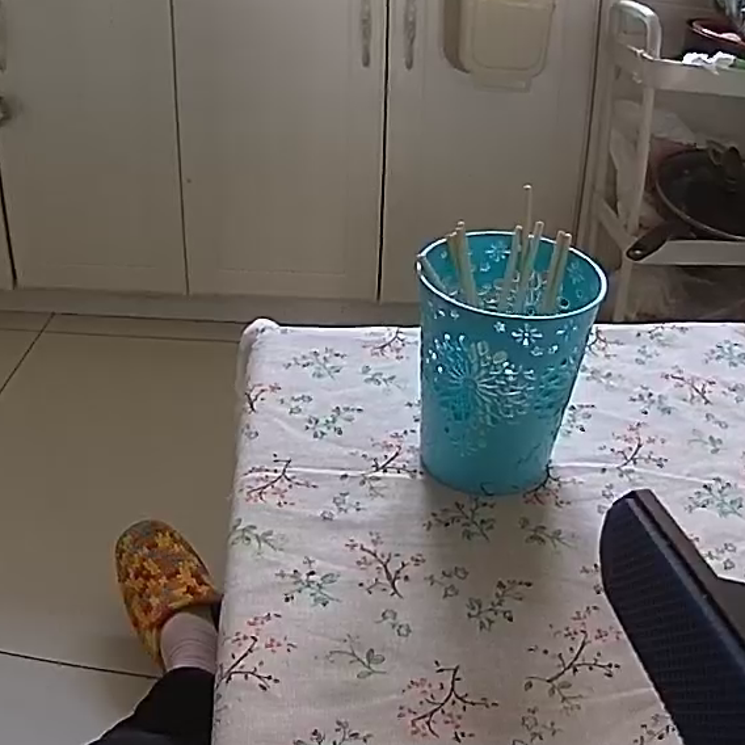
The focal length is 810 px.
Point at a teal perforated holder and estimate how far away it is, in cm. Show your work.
Location: (497, 383)
Edge pixels: (420, 364), (577, 374)
Apparent size = √((577 − 420)² + (374 − 364)²) = 157 px
Real size ≈ 10.7 cm
Distance from the camera = focal length × real size / apparent size = 810 × 10.7 / 157 = 55.2 cm
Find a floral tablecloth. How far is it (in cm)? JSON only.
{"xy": [475, 678], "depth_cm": 40.7}
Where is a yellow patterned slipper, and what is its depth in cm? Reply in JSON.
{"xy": [163, 580], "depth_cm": 90.0}
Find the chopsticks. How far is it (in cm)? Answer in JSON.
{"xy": [521, 259], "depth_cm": 57.9}
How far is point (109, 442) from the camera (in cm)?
127.7
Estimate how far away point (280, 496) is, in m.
0.56
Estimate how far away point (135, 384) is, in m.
1.43
